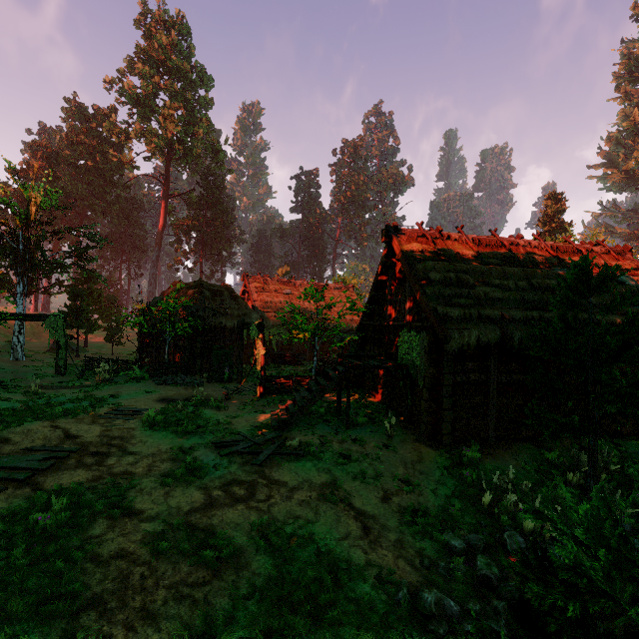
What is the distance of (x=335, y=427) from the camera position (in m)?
11.0

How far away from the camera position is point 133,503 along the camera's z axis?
20.5 feet

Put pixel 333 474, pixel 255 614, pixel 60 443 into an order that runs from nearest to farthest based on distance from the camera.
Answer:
pixel 255 614 → pixel 333 474 → pixel 60 443

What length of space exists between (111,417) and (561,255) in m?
19.8

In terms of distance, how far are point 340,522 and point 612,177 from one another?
295 ft

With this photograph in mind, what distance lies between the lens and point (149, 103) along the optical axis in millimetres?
51000

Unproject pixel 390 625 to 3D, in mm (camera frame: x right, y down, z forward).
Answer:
(1008, 4321, 4512)

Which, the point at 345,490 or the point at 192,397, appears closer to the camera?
the point at 345,490

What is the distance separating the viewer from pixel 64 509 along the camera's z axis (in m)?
6.10

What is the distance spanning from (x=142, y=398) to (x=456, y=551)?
13076 mm

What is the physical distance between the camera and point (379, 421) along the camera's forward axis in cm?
1187

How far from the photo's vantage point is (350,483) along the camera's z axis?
26.0 feet

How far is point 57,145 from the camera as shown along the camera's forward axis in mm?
54031

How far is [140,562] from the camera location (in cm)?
497

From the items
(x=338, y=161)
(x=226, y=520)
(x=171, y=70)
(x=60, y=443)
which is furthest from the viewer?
(x=338, y=161)

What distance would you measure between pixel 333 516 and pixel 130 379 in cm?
1555

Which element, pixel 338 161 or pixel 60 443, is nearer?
pixel 60 443

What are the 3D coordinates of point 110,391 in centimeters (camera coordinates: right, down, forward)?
(-990, 343, 1512)

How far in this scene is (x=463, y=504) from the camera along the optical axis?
7.80 metres

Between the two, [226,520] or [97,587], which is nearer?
[97,587]

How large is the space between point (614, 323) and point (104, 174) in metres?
68.7

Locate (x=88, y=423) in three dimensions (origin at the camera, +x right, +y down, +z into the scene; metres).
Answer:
(-7.48, 3.38, 10.34)

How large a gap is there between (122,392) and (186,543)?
1189cm
